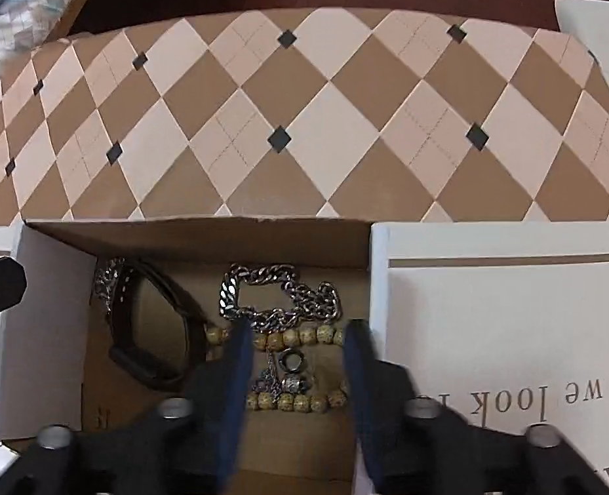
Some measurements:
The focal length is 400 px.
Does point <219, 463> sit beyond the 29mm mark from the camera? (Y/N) Y
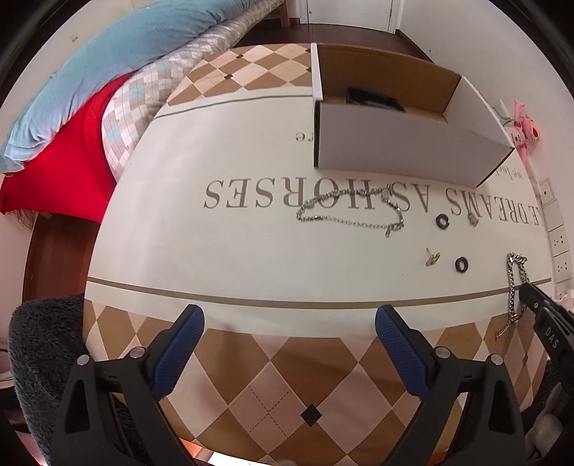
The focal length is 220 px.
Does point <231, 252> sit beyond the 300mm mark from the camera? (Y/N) N
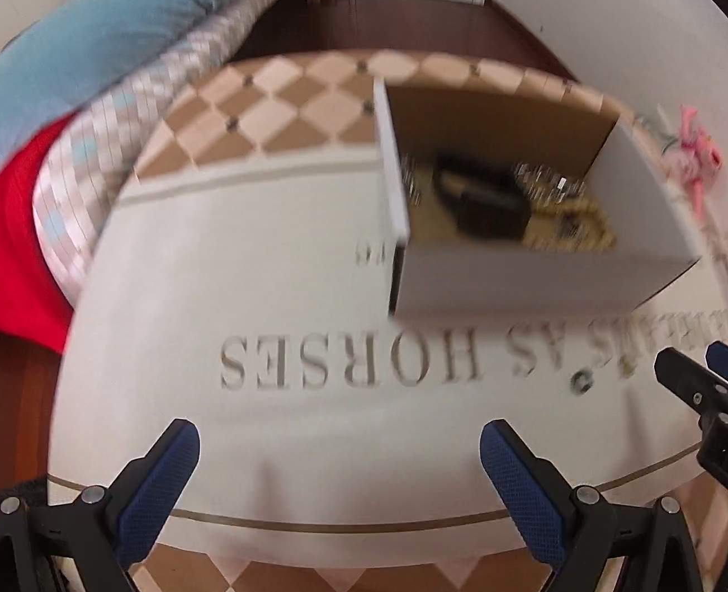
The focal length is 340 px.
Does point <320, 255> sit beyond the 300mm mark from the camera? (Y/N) N
